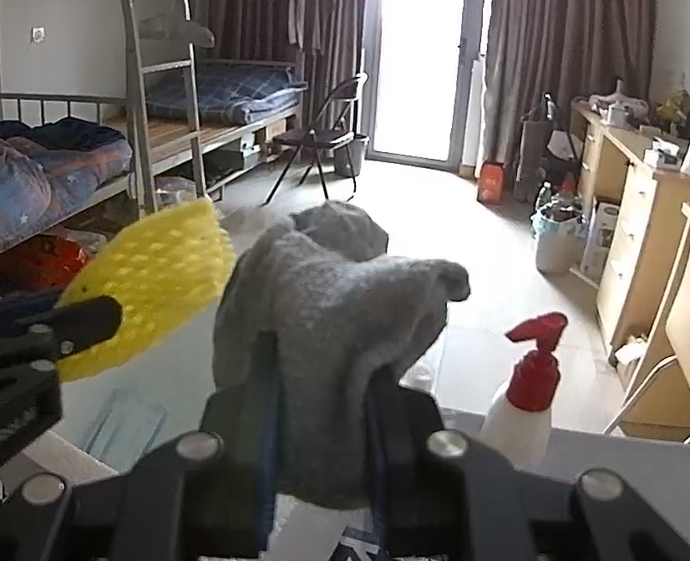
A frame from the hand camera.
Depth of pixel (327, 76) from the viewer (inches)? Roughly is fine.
138 inches.
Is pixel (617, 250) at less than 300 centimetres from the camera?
Yes
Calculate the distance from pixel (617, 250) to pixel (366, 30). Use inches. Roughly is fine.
I'd say 98 inches.
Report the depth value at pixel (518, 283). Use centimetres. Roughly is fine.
231 centimetres from the camera.
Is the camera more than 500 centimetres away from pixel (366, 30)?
No
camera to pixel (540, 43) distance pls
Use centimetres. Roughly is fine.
305 centimetres from the camera.
